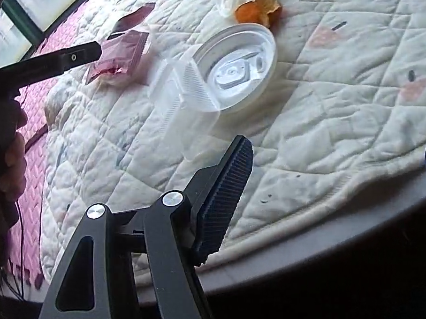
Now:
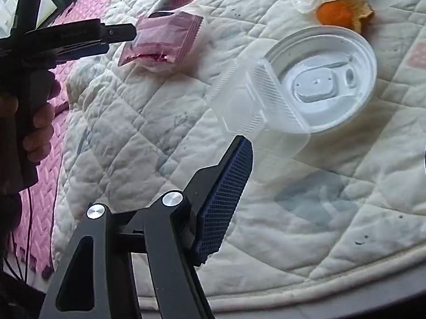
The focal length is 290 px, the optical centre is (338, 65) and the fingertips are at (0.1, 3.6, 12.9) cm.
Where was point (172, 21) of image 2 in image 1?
[124, 39]
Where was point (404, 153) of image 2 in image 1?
[300, 120]
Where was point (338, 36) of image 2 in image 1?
[248, 32]
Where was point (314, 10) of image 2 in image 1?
[233, 13]
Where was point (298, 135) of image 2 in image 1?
[209, 113]
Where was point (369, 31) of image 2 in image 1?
[279, 24]
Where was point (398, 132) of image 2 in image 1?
[297, 104]
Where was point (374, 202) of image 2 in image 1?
[277, 166]
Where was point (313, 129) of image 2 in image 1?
[223, 109]
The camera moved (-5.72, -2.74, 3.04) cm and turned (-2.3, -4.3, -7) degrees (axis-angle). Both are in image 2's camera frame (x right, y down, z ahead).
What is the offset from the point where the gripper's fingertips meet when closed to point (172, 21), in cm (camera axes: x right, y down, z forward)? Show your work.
Same point in image 1: (124, 39)
Lens distortion: too large to triangulate
Depth ≈ 26.4 cm
Right of the camera ≈ -17.3 cm
Down from the camera ≈ -4.6 cm
From the fingertips = (right, down, depth) − fingertips = (-17.3, -4.6, 26.4) − (0.1, 3.6, 12.9) = (-17.4, -8.2, 13.5) cm
If I closed now, would that point be between the fingertips? no
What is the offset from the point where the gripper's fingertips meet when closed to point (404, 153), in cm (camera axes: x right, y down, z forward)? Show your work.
Same point in image 1: (300, 120)
Lens distortion: small
Without the rotation = (300, 120) rotated by (2.3, 4.3, 7) degrees = (316, 104)
Shift in x = 316 − 404 = -88 px
Pixels from centre = 316 − 338 = -22 px
Depth = (focal length × move right − pixels from centre × move ahead) ÷ shift = (290 × (-5.72) − (-22) × 3.04) ÷ (-88) = (-1658.8 − (-66.88)) ÷ (-88) = -1591.92 ÷ (-88) = 18.1 cm
Right of the camera ≈ 4.3 cm
Down from the camera ≈ 5.8 cm
From the fingertips = (right, down, depth) − fingertips = (4.3, 5.8, 18.1) − (0.1, 3.6, 12.9) = (4.2, 2.2, 5.2) cm
If I closed now, would that point be between the fingertips? no
